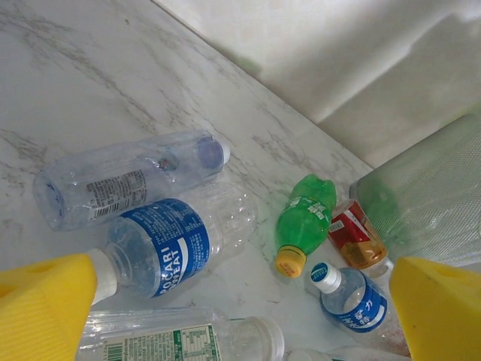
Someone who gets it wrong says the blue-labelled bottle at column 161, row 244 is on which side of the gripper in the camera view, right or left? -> Right.
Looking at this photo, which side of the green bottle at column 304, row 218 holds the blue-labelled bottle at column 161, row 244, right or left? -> Left.
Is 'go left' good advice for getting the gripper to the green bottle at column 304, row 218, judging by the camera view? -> No.
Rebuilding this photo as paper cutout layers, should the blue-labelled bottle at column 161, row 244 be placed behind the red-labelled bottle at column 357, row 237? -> No.
